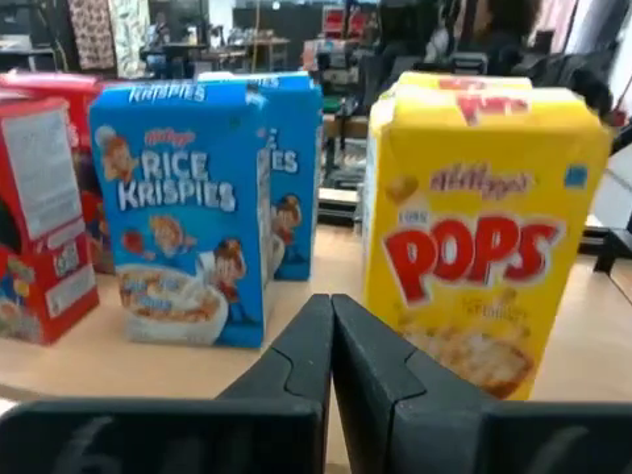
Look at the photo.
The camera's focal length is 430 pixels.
- how far is it the blue box near [181, 212] to the point at [11, 158]
- 74 millimeters
- How far off is the point at [78, 144] from whoever took this picture?
- 238 millimeters
- Roughly how much farther back than the point at [340, 346] is the blue box near [181, 212]?
- 106 millimeters
- Which object, the point at [145, 224] or the point at [383, 304], has more distance to the camera?
- The point at [145, 224]
